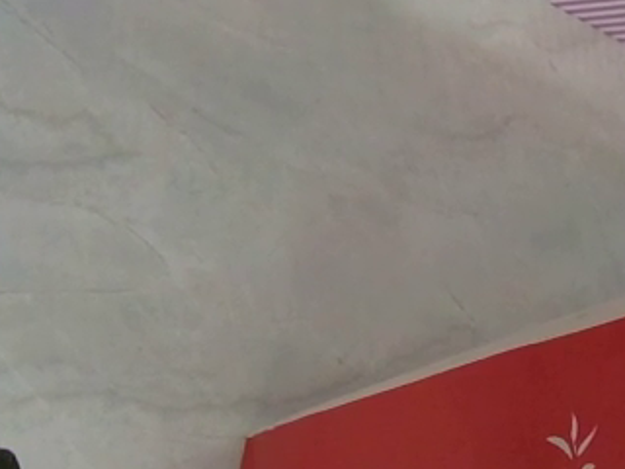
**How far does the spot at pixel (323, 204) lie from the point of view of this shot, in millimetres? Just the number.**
414

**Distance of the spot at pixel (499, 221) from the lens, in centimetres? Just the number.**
45.7

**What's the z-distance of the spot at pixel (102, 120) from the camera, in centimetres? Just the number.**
38.2

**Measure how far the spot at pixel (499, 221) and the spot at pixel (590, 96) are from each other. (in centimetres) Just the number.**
14.5

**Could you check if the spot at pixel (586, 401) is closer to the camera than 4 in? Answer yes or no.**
No

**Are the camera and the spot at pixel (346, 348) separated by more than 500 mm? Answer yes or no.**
No

